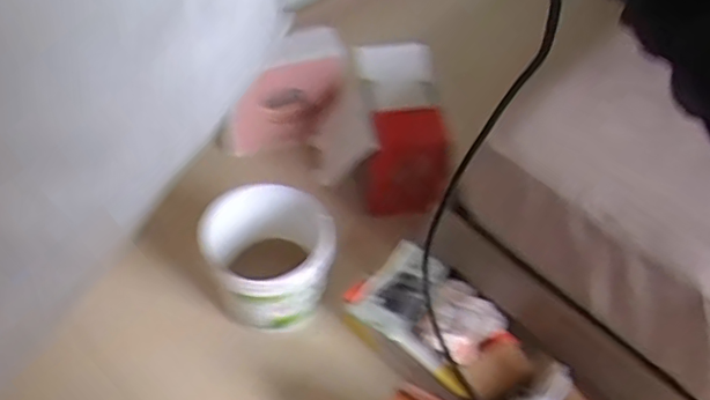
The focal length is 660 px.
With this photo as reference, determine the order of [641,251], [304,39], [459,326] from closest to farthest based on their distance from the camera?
[641,251]
[459,326]
[304,39]

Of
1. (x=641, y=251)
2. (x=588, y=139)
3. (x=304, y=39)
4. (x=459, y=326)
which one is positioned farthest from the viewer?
(x=304, y=39)

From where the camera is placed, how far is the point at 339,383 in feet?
4.86

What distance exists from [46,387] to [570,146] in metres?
1.18

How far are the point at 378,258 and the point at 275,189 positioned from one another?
396 mm

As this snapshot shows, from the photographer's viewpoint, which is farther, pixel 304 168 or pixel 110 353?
pixel 304 168

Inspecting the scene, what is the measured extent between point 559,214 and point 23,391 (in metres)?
1.13

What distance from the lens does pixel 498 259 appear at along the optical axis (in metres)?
1.32

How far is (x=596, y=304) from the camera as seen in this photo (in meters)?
1.15

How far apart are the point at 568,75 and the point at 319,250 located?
2.122 feet

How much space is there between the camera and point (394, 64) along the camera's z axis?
150.3cm

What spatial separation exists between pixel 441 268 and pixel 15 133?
4.257ft

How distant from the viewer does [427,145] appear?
4.862 ft

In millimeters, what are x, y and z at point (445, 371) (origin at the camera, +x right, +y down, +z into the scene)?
(187, 353, 1359)

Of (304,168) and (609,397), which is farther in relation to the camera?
(304,168)

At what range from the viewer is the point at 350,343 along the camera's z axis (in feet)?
4.96

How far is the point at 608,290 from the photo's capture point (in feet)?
3.61

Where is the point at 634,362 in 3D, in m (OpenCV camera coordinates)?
(0.482, 0.280, 1.141)

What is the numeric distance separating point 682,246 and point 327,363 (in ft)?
2.61

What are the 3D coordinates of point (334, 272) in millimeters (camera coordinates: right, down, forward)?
(-54, 192, 1760)

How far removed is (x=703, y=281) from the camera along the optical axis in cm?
97.3

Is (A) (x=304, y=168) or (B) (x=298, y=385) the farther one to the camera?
(A) (x=304, y=168)

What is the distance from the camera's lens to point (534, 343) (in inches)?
53.49
